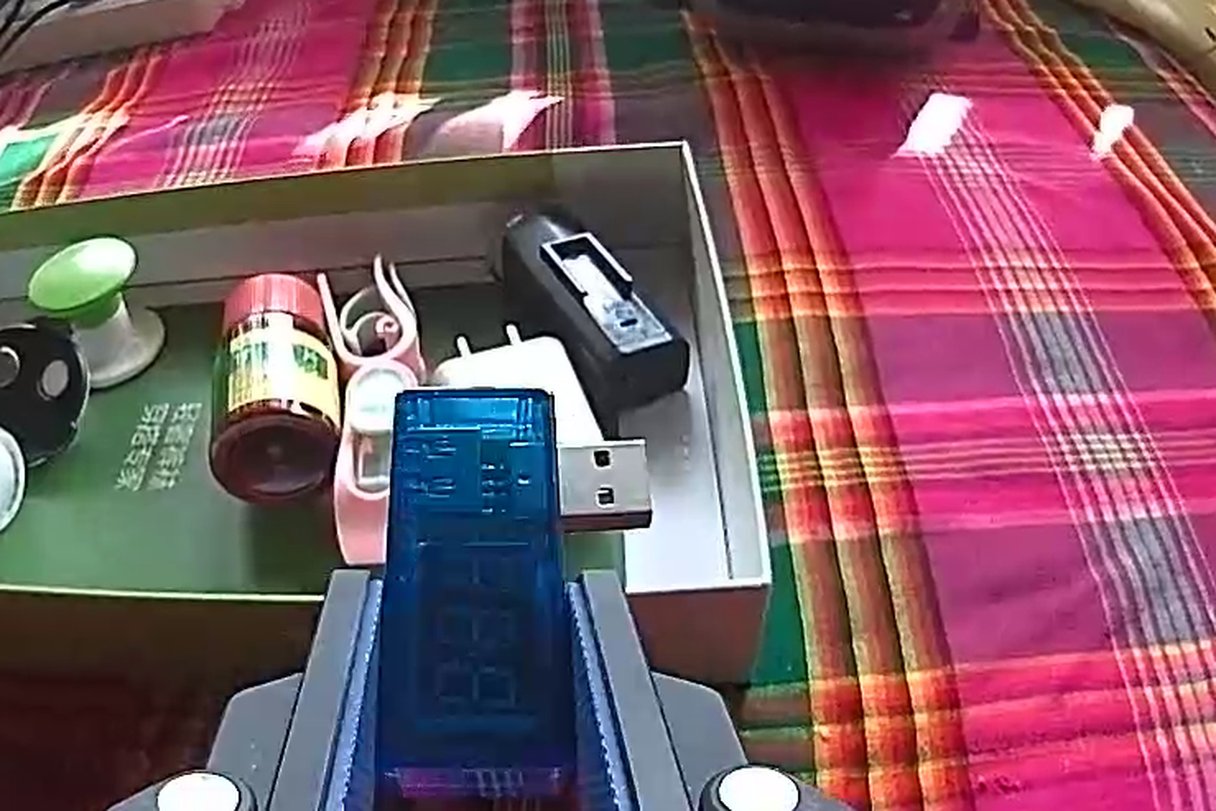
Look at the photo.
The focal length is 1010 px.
The plaid bedspread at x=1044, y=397 appears at a camera distance of 23.4 cm.
Edge to edge, the blue USB meter spans 2.3 cm.
Measured point to point, the plaid bedspread and the blue USB meter at x=473, y=561 are 18.7 cm apart.
